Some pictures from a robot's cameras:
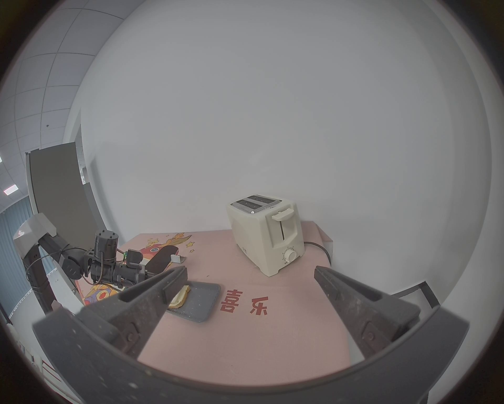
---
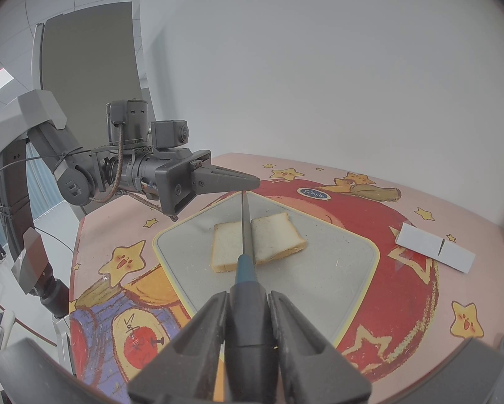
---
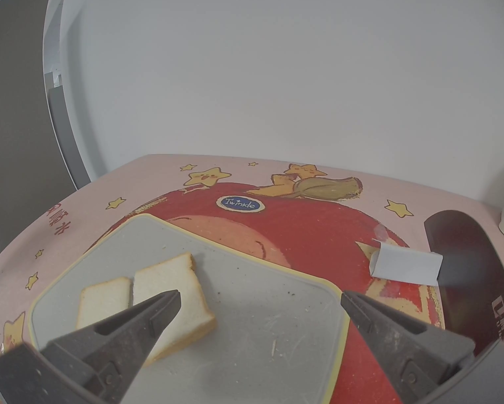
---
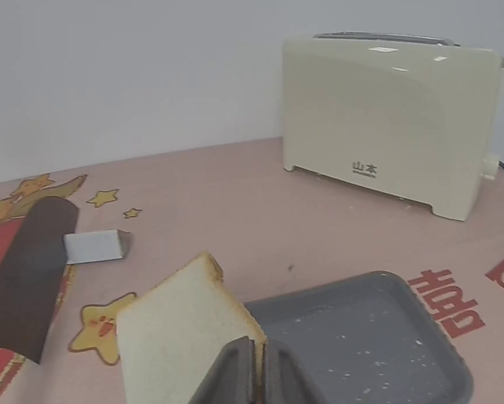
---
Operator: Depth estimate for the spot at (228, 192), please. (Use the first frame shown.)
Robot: ~0.557m
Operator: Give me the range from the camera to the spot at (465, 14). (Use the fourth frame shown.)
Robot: ~0.402m
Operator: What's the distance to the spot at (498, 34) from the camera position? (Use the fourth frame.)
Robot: ~0.434m
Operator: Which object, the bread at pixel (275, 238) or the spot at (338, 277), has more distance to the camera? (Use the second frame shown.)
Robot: the bread at pixel (275, 238)
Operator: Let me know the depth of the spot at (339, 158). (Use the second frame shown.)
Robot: ~0.385m
